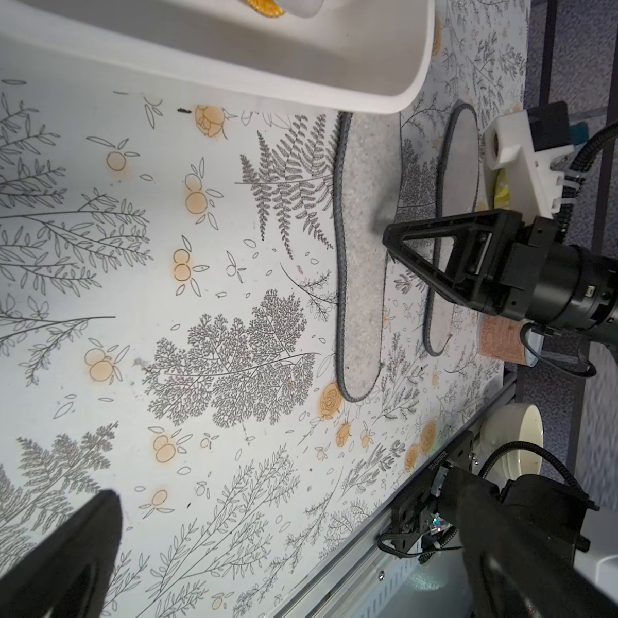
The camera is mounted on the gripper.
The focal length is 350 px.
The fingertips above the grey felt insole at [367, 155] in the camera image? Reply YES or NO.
NO
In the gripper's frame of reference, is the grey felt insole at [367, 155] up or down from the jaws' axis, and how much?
2.5 in up
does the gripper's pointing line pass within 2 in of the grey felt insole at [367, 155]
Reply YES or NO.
NO
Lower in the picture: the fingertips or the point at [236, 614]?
the point at [236, 614]
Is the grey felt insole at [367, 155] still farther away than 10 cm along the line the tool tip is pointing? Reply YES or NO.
YES
